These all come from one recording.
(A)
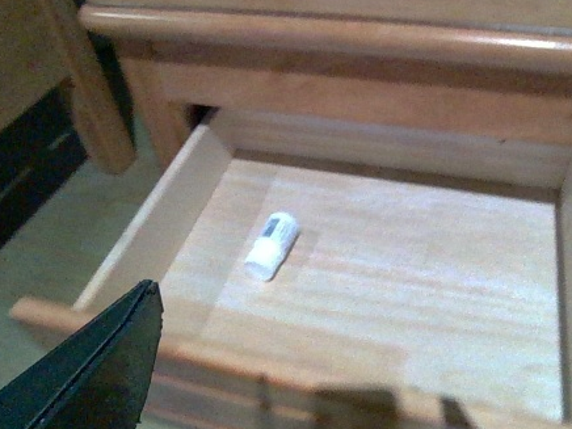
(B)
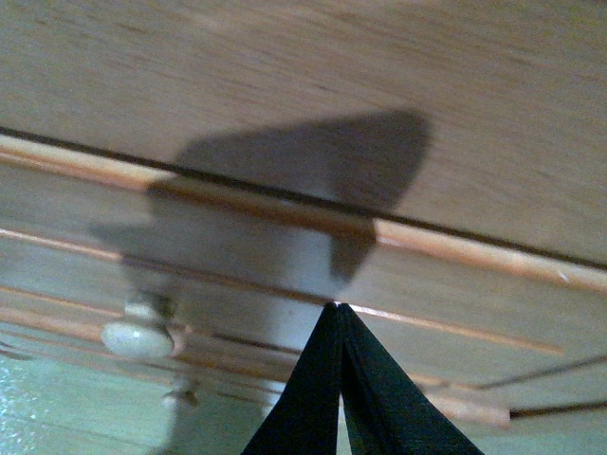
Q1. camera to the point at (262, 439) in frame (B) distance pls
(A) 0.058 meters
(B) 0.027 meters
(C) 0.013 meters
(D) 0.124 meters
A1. (A) 0.058 meters

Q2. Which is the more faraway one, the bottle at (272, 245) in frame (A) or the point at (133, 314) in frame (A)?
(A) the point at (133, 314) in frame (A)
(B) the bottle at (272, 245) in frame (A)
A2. (B) the bottle at (272, 245) in frame (A)

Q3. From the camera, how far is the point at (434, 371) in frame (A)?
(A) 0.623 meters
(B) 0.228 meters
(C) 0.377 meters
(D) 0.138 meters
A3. (C) 0.377 meters

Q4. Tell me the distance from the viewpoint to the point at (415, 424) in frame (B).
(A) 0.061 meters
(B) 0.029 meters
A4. (A) 0.061 meters

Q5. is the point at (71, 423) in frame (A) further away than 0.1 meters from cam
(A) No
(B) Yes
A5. (A) No

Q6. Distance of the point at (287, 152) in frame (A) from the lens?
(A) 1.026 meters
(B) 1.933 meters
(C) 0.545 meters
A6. (C) 0.545 meters

